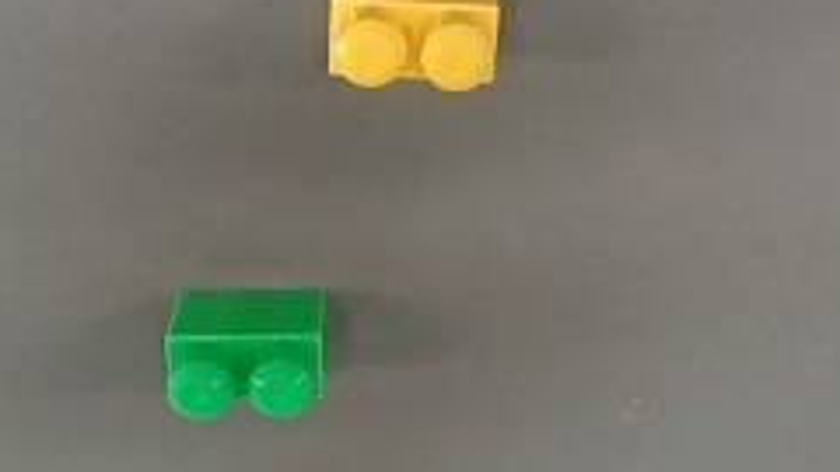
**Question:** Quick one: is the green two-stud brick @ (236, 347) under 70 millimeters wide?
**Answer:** yes

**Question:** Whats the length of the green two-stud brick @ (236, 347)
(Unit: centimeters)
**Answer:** 6.3 centimeters

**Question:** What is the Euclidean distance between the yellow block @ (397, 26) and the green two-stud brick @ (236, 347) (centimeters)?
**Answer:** 15.4 centimeters

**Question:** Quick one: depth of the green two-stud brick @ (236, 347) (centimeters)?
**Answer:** 54.6 centimeters

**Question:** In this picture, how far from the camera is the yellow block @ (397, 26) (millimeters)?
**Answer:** 493 millimeters

